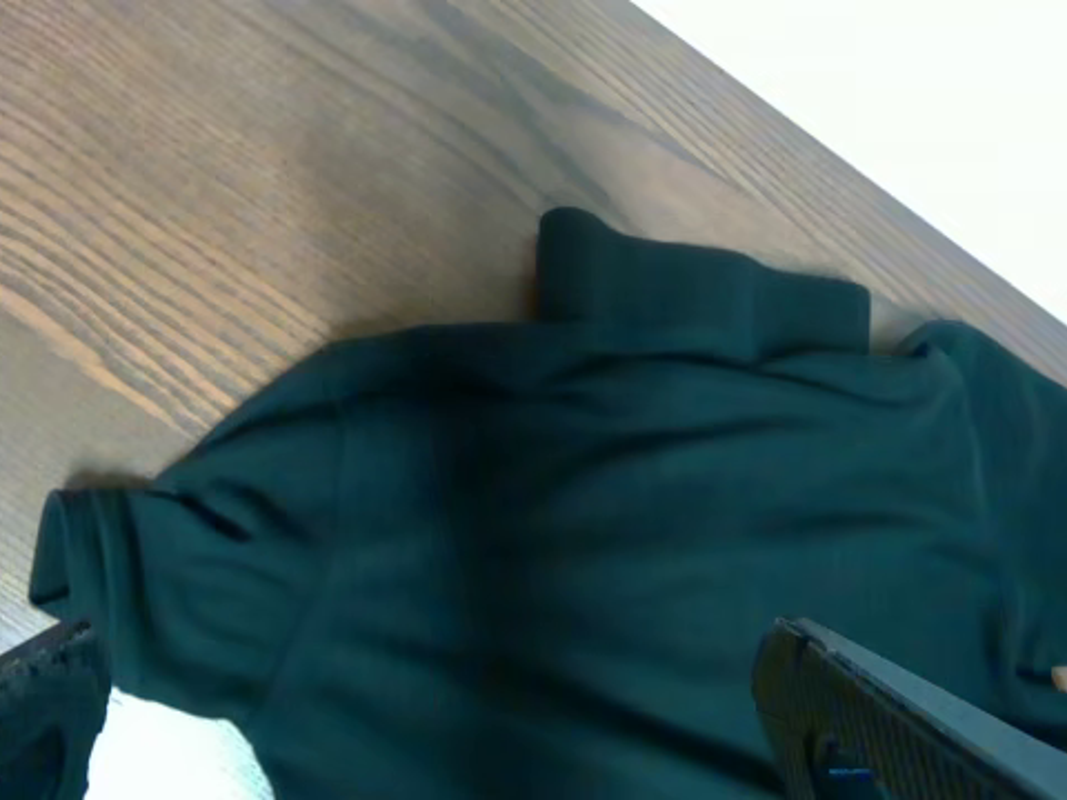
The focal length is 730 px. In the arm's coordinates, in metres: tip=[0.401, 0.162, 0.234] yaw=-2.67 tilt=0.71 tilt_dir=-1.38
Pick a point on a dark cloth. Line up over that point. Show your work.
Dark cloth: pixel (456, 574)
Going straight down, the gripper lands at: (306, 587)
Offset right in the picture ≈ 0.069 m
Offset up in the picture ≈ 0.006 m
Picture right, in the arm's axes = (cos(yaw), sin(yaw)) = (cos(-2.67), sin(-2.67)) = (-0.891, -0.454)
Picture up, in the arm's axes = (-sin(yaw), cos(yaw)) = (0.454, -0.891)
Move = offset right × picture right + offset up × picture up = 0.069 × (-0.891, -0.454) + 0.006 × (0.454, -0.891) = (-0.059, -0.037) m
Target = tip + move = (0.401, 0.162) + (-0.059, -0.037) = (0.342, 0.125) m
Length of the move = √((-0.059)² + (-0.037)²) = 0.070 m
Lined up already (within 0.02 m)? 0.070 ≥ 0.02, so no
